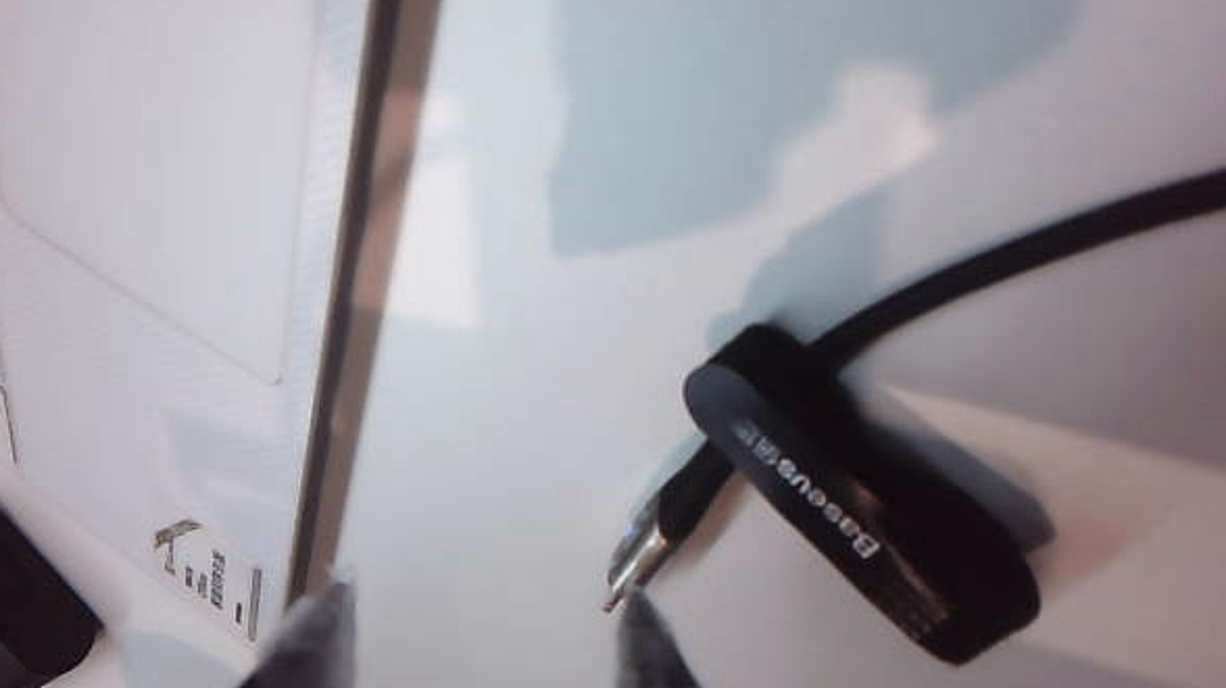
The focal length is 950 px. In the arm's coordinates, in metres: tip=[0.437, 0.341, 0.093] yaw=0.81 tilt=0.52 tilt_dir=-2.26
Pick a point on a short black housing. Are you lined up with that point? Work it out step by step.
Short black housing: pixel (645, 545)
Going straight down, the gripper lands at: (681, 346)
Offset right in the picture: about 0.001 m
Offset up in the picture: about -0.029 m
Picture right, in the arm's axes = (cos(yaw), sin(yaw)) = (cos(0.81), sin(0.81)) = (0.689, 0.724)
Picture up, in the arm's axes = (-sin(yaw), cos(yaw)) = (-0.724, 0.689)
Move = offset right * picture right + offset up * picture up = 0.001 * (0.689, 0.724) + (-0.029) * (-0.724, 0.689) = (0.022, -0.019) m
New position = tip + move = (0.437, 0.341) + (0.022, -0.019) = (0.459, 0.322) m
Length of the move = sqrt(0.022^2 + (-0.019)^2) = 0.029 m
Lined up (within 0.02 m)? 0.029 >= 0.02, so no
